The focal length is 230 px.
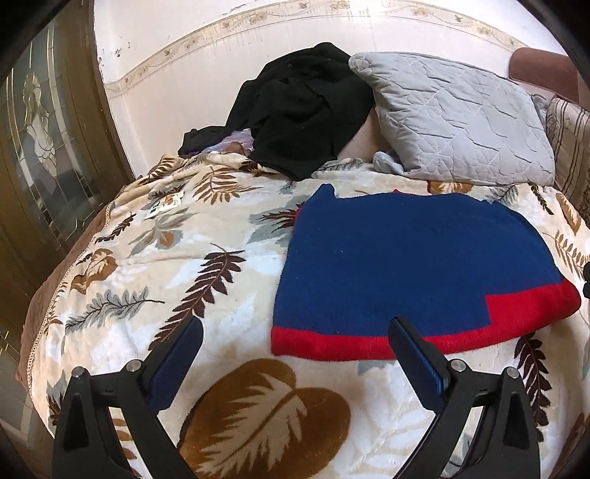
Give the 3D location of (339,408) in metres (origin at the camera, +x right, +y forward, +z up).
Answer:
(0.036, 0.148, -0.124)

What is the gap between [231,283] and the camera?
262mm

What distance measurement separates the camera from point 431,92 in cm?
33.0

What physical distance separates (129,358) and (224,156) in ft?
1.598

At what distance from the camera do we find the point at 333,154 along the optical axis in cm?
50.5

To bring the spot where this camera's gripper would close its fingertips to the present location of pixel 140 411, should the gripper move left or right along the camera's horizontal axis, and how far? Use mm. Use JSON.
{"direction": "left", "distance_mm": 45}

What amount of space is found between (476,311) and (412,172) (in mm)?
303

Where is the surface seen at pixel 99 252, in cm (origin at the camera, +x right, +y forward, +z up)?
(-41.1, 34.7, 0.2)

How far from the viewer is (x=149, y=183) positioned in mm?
553

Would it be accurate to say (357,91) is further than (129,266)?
Yes

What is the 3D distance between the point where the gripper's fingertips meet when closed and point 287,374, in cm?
8.3

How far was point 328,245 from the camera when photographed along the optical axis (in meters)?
0.249

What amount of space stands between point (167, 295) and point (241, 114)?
658mm

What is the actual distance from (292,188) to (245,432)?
0.405 metres

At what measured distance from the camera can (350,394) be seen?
0.511 feet

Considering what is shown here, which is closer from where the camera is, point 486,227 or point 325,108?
point 486,227

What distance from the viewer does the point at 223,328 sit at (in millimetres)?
217

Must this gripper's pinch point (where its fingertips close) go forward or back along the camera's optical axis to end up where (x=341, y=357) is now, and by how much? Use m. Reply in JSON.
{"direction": "forward", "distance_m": 0.044}

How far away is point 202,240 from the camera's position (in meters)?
0.339

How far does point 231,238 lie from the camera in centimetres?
33.1

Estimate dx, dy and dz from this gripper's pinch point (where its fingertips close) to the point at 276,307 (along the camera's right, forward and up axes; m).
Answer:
(-0.015, 0.067, -0.013)

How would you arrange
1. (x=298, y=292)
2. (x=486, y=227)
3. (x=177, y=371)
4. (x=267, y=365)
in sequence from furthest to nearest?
(x=486, y=227)
(x=298, y=292)
(x=267, y=365)
(x=177, y=371)

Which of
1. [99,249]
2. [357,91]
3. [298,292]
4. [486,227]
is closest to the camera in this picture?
[298,292]

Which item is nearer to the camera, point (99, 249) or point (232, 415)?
point (232, 415)

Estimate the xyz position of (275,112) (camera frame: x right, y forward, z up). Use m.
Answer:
(-0.046, 0.472, 0.342)

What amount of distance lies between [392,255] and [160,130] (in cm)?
116.3

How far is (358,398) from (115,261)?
444mm
